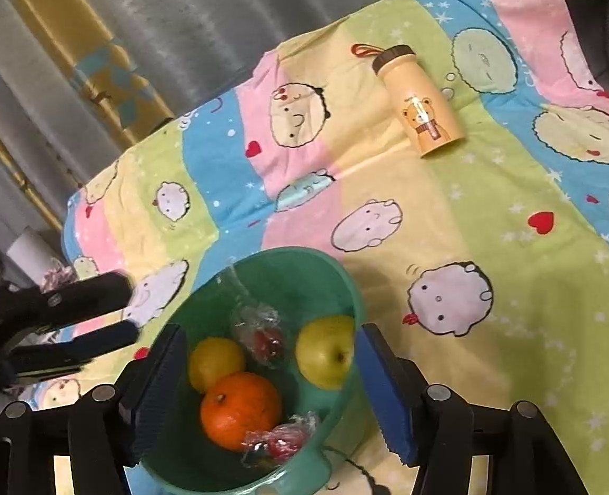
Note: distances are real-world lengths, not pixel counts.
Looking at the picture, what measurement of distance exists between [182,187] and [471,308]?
0.485m

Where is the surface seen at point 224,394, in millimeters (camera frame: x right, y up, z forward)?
(-57, -108, 216)

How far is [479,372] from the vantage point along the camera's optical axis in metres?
0.182

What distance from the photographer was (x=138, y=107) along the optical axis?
836 mm

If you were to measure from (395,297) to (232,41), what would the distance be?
81.4 centimetres

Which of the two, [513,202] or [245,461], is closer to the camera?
[245,461]

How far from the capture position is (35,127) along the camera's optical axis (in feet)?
2.618

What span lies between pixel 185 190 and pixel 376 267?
0.384m

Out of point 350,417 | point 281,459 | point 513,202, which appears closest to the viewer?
point 350,417

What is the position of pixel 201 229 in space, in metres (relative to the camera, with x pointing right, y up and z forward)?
(-0.184, 0.033, 0.563)

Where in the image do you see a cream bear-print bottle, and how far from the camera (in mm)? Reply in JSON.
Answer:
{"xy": [419, 106], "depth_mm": 341}

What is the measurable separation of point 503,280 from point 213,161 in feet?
1.462

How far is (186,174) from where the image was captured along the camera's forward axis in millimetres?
521

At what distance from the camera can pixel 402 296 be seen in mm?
259

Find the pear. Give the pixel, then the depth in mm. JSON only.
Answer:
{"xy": [325, 351], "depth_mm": 205}

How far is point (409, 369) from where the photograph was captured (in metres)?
0.086

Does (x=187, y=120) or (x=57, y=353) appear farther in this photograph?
(x=187, y=120)

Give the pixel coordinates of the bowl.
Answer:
(222, 491)

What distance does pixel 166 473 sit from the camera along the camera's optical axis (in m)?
0.164

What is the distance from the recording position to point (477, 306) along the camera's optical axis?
215mm
